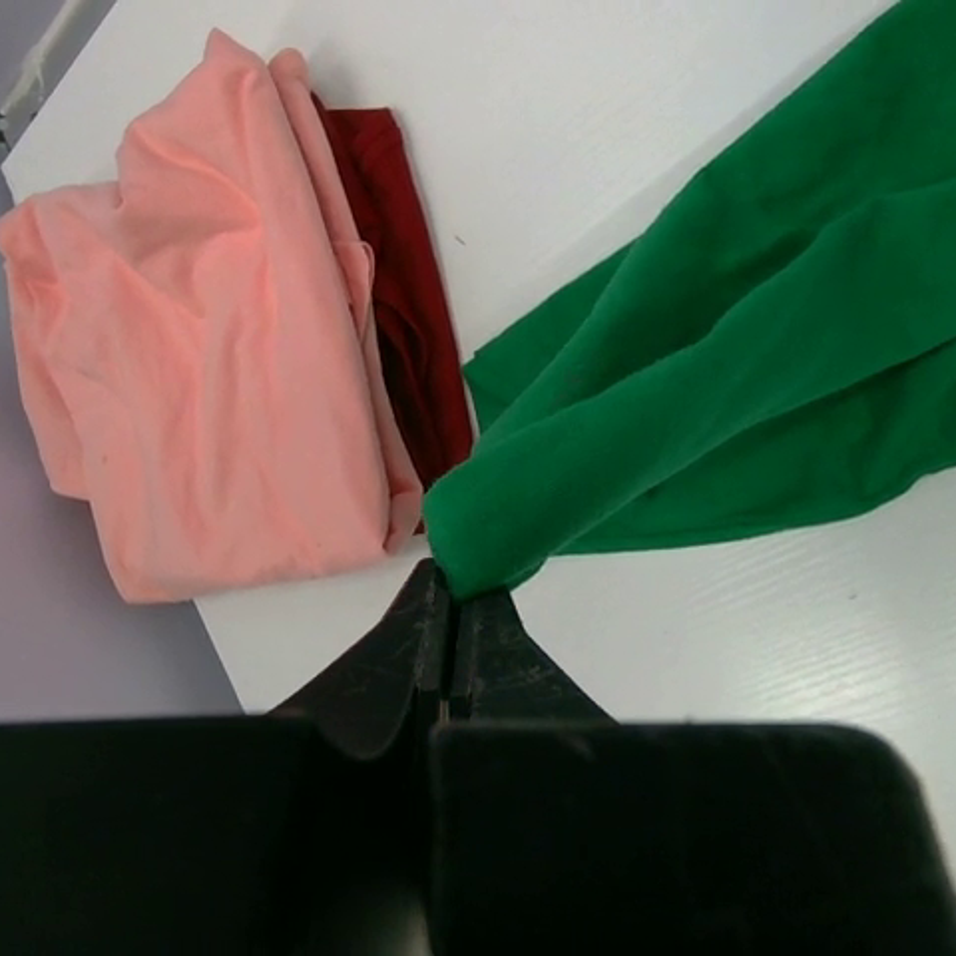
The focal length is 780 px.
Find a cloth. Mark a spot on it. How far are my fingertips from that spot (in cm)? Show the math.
Where the fingertips would meet: pixel (467, 574), depth ≈ 14.9 cm
Cloth: pixel (791, 339), depth ≈ 23.2 cm
Forward = object depth - fingertip depth = 23.2 - 14.9 = 8.3 cm
Right of the fingertips ≈ 9.4 cm
Down from the fingertips ≈ -6.1 cm
Straight-line distance = sqrt(forward^2 + right^2 + down^2) = sqrt(8.3^2 + 9.4^2 + (-6.1)^2) = 13.9 cm
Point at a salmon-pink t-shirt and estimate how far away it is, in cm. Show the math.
Location: (196, 339)
Edges: (152, 108), (251, 584)
Size in the image = sqrt((251 - 152)^2 + (584 - 108)^2) = 486 px
Actual size ≈ 22.8 cm
Distance from the camera = focal length * actual size / size in the image = 780 * 22.8 / 486 = 36.6 cm
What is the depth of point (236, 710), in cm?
49.9
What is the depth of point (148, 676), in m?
0.483
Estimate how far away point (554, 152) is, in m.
0.332
